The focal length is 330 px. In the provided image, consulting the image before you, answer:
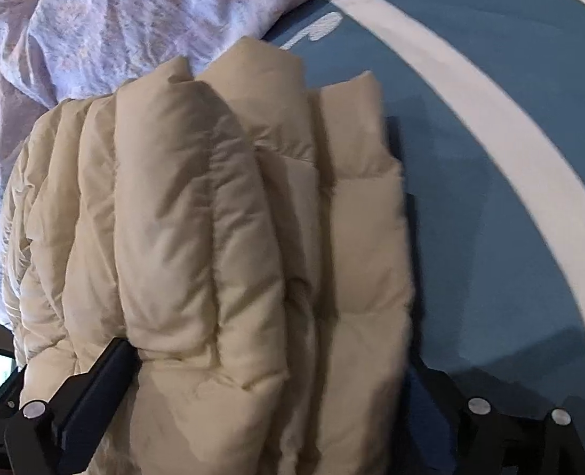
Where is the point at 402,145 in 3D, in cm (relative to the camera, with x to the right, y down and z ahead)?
(5.2, -4.3, 14.3)

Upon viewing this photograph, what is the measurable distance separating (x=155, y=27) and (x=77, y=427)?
0.310 m

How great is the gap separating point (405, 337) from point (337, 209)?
50mm

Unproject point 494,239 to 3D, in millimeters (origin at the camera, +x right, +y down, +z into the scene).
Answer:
(75, 0, 106)

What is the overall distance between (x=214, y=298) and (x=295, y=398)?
3.7 centimetres

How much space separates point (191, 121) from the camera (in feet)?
0.272

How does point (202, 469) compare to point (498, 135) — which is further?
point (498, 135)

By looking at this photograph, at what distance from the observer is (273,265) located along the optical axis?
89 millimetres

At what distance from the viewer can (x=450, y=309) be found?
0.354 ft

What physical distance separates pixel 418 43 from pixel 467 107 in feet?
0.196

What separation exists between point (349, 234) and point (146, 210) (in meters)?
0.065

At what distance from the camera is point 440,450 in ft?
0.215

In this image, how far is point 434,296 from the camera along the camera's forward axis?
11.3 centimetres

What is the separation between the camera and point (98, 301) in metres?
0.096

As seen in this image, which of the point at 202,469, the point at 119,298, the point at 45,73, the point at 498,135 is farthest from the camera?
the point at 45,73

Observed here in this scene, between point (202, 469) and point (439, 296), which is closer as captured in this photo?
point (202, 469)

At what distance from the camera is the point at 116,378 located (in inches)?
3.32

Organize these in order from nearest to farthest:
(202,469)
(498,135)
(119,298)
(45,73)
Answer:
(202,469), (119,298), (498,135), (45,73)

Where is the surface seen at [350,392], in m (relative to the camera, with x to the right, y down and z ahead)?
(0.019, 0.047, 0.092)

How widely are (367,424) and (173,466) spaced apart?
58 millimetres

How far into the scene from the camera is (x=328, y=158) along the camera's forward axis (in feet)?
0.405

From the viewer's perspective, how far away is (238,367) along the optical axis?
0.263 ft
